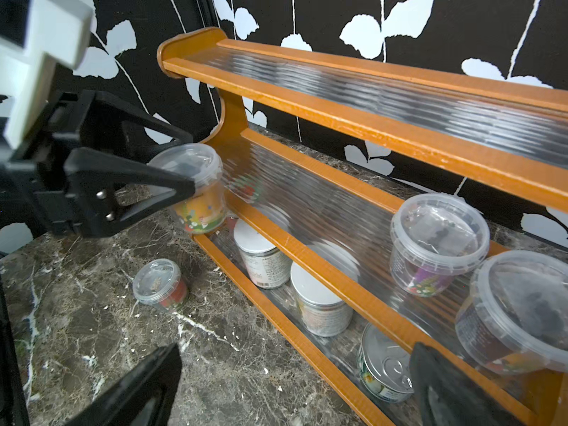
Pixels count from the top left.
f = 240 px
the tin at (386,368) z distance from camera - 248mm.
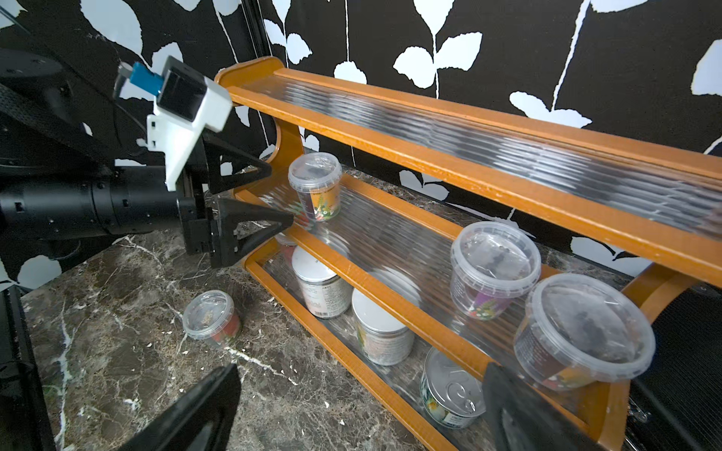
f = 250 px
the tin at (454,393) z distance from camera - 273mm.
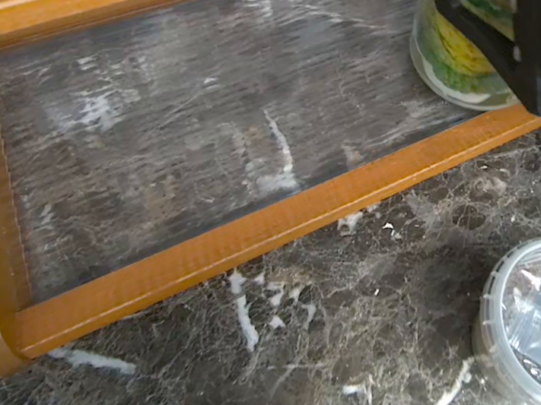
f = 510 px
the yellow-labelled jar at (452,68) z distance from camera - 281mm.
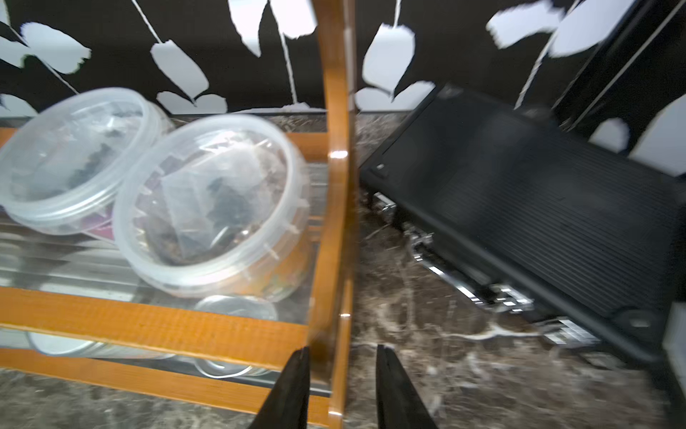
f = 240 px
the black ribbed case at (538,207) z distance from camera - 242mm.
